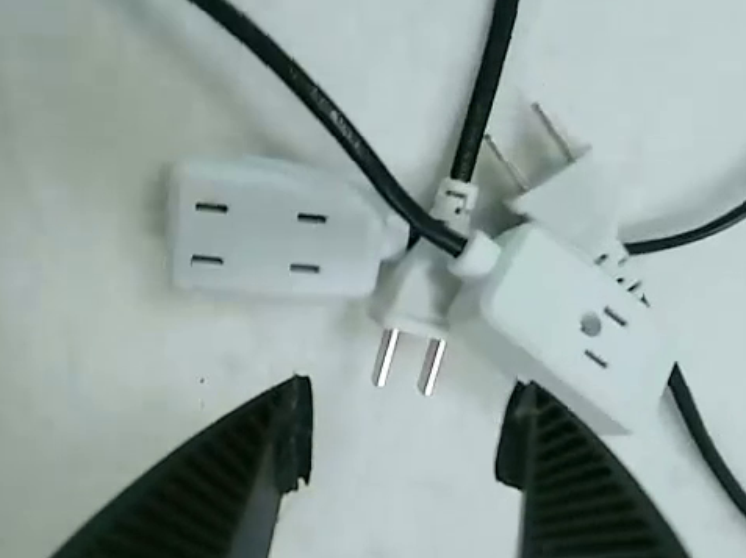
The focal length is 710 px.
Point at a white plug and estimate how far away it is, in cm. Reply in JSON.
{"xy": [274, 228], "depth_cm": 16.2}
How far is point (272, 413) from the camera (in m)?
0.12
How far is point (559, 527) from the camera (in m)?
0.09
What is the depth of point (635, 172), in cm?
17.2
